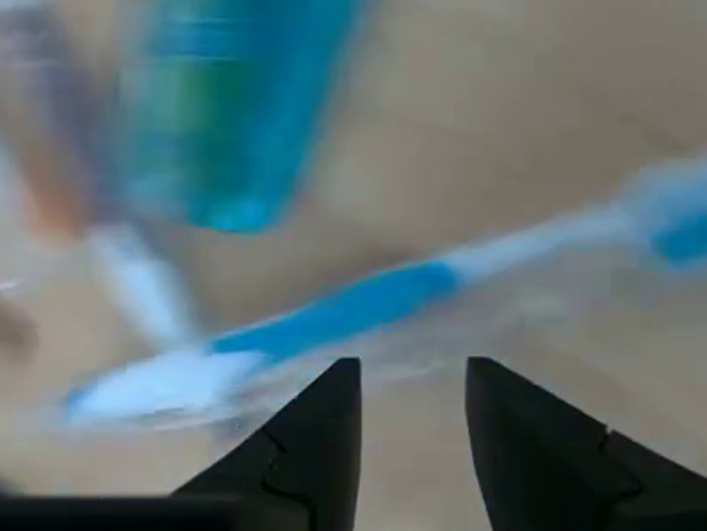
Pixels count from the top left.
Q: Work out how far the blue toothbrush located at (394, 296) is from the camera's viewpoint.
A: I'd say 5.3 inches.
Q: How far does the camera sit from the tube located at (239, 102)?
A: That's 4.9 inches.
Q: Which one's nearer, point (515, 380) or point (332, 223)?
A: I'd say point (515, 380).
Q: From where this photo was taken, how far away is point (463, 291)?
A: 5.0 inches or so.
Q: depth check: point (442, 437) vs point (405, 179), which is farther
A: Point (442, 437) is the more distant one.
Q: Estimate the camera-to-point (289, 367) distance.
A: I'd say 6.0 inches.
